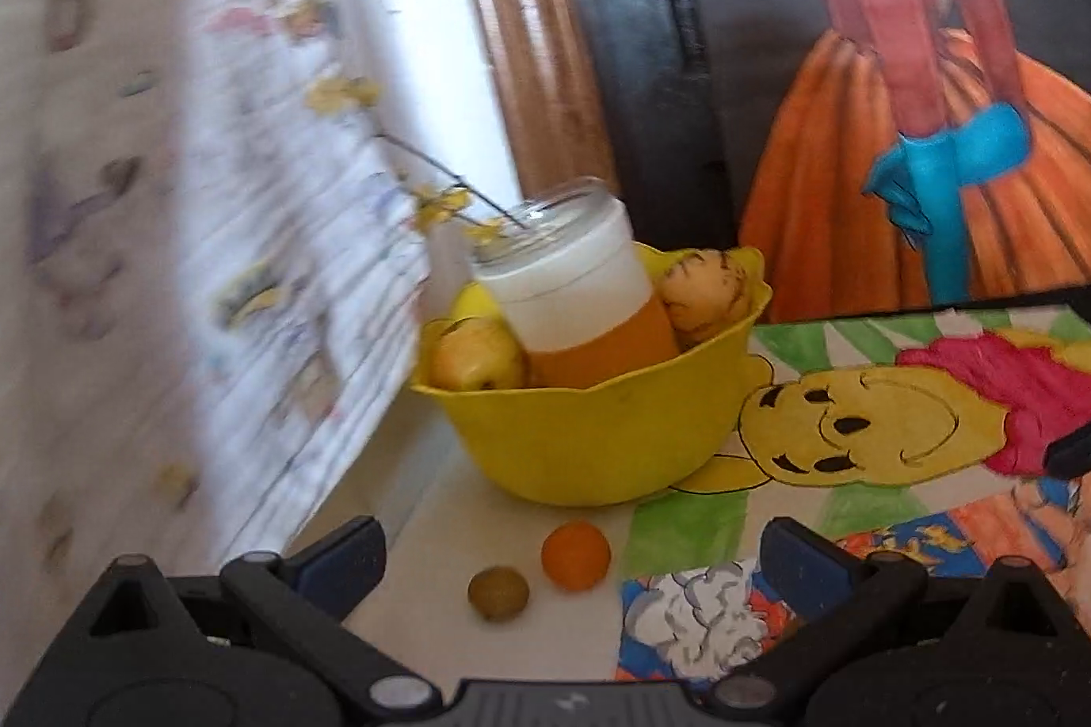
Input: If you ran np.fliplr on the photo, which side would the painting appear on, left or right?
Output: Left.
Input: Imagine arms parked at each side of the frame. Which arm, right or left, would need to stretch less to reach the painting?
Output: Right.
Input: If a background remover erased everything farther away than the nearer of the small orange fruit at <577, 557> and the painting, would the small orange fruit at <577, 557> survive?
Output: Yes.
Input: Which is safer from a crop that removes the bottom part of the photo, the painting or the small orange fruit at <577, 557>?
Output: The painting.
